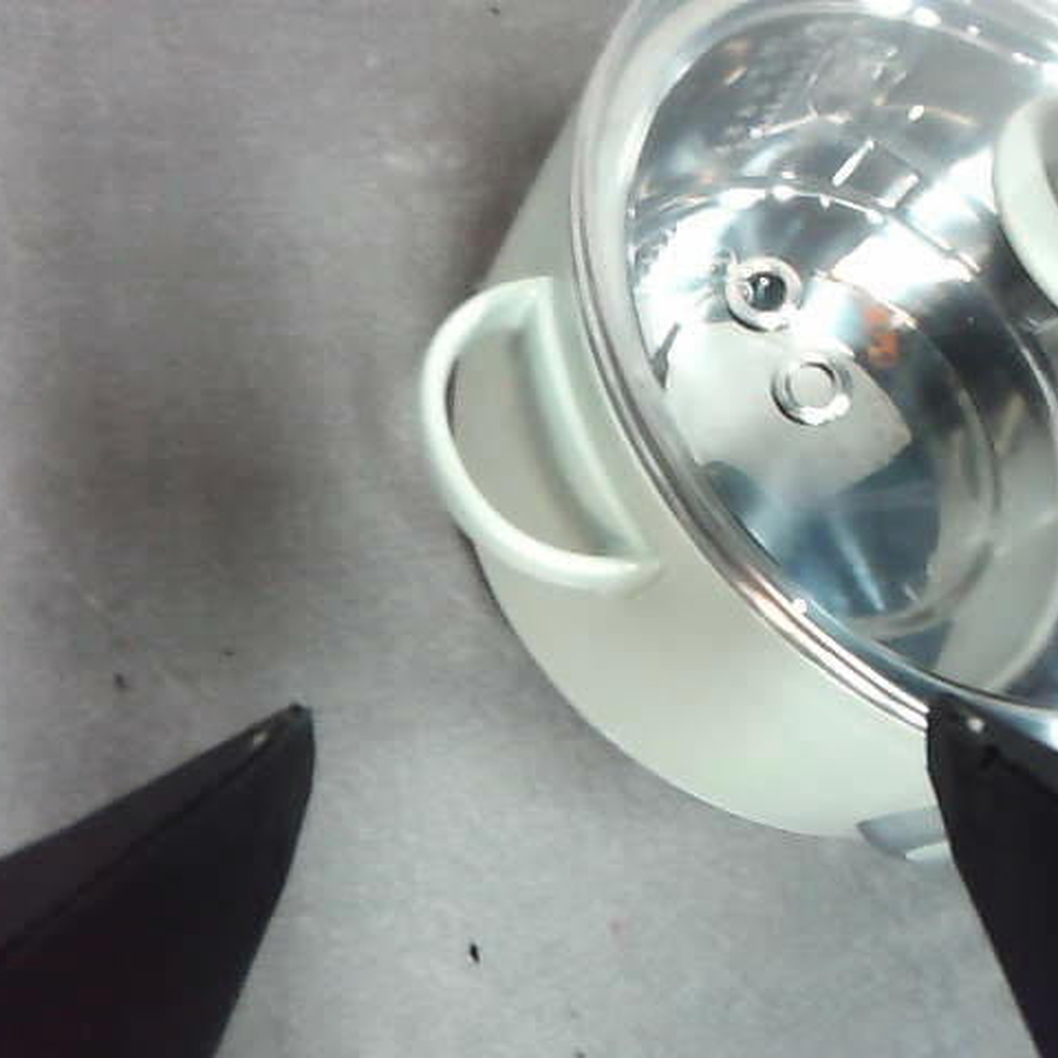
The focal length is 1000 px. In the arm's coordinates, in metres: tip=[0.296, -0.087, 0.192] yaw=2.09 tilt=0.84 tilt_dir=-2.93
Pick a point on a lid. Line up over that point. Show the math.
Lid: at (962, 391)
Spot straight below the gripper: (420, 871)
Error right in the picture ≈ 0.179 m
Error up in the picture ≈ 0.171 m
Picture right, in the arm's axes = (cos(yaw), sin(yaw)) = (cos(2.09), sin(2.09)) = (-0.496, 0.868)
Picture up, in the arm's axes = (-sin(yaw), cos(yaw)) = (-0.868, -0.496)
Move = error right × picture right + error up × picture up = 0.179 × (-0.496, 0.868) + 0.171 × (-0.868, -0.496) = (-0.237, 0.071) m
Target = tip + move = (0.296, -0.087) + (-0.237, 0.071) = (0.059, -0.016) m
Distance to move = √((-0.237)² + 0.071²) = 0.247 m
Lined up before the move (within 0.02 m)? 0.247 ≥ 0.02, so no
